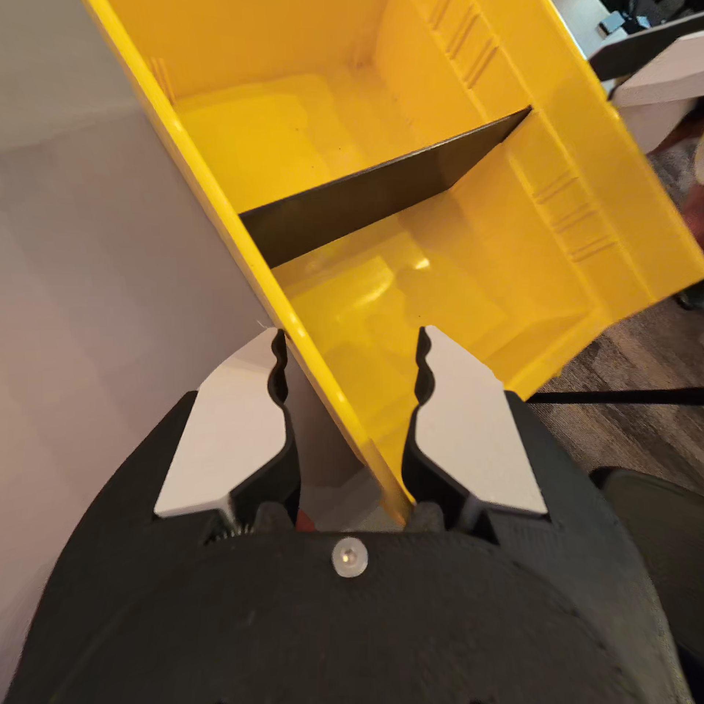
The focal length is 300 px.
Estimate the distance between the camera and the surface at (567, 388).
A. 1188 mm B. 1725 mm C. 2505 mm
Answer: A.
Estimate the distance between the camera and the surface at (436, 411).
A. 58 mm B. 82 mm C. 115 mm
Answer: B.
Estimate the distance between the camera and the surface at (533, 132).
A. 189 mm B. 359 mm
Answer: A.
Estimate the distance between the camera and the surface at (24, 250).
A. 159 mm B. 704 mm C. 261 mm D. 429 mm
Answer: A.
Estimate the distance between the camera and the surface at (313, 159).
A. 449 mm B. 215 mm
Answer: B.
